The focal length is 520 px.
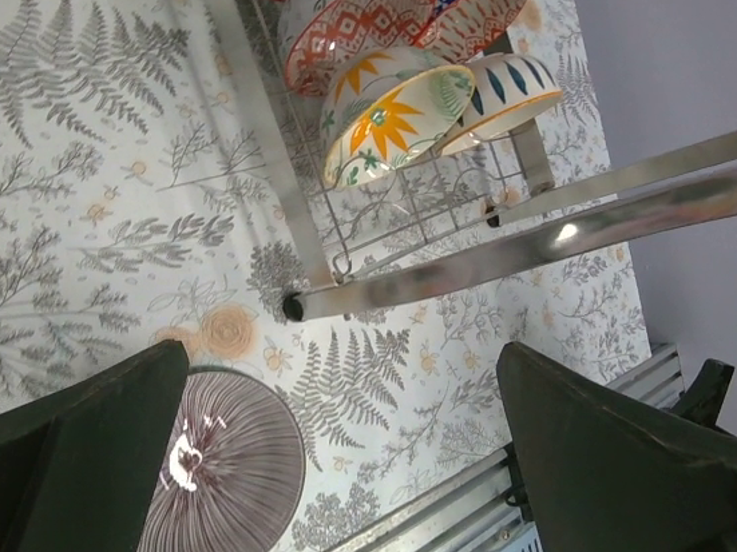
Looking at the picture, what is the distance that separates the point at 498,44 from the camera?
0.500m

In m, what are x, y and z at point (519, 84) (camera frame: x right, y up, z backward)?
(0.111, 0.141, -0.388)

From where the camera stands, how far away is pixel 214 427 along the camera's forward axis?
328mm

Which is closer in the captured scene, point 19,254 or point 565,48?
point 19,254

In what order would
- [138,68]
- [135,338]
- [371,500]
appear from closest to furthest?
[135,338], [138,68], [371,500]

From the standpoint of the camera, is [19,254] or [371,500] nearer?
[19,254]

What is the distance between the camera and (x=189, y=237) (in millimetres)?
362

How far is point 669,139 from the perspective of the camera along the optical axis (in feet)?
2.409

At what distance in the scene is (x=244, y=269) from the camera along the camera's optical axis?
38.5 cm

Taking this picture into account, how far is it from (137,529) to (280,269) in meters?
0.297

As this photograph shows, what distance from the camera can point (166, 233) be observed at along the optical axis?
1.159 ft

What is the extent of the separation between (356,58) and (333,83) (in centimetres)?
2.2

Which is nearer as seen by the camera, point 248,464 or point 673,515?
point 673,515

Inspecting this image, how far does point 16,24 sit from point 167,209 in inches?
5.57

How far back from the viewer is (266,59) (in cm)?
41.8

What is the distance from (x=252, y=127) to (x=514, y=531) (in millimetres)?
458

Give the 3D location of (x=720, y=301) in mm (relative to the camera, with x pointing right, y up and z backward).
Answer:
(491, -36, -733)

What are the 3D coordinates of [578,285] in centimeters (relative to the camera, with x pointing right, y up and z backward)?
(26.1, -1.2, -65.3)

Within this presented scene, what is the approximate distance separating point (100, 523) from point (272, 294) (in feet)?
0.995

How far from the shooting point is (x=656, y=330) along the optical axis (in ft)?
2.643

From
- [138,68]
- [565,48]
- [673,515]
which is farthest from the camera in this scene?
[565,48]

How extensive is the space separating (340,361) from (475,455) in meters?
0.183

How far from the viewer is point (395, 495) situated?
1.446 feet
